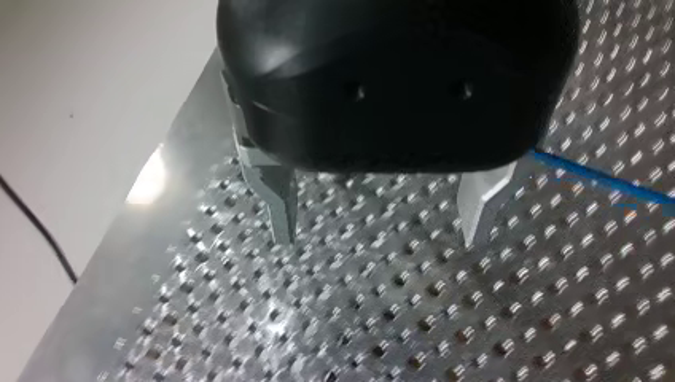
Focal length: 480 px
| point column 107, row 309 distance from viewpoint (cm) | 29.2 |
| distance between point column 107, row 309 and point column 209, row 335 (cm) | 6.8 |
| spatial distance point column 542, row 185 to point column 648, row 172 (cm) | 6.0 |
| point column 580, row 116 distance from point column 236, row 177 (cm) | 22.4 |
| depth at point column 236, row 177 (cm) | 32.3 |
